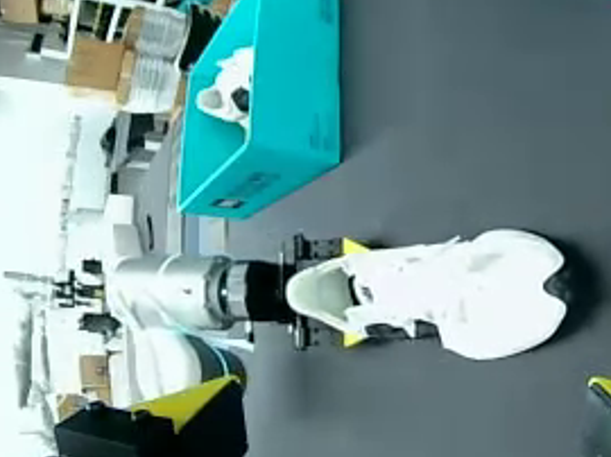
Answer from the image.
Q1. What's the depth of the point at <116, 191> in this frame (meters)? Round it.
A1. About 4.46 meters from the camera.

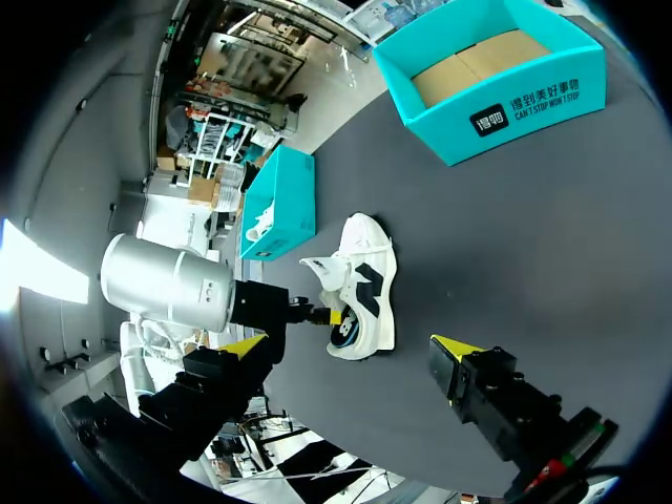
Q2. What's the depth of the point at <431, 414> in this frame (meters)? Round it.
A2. About 0.31 meters from the camera.

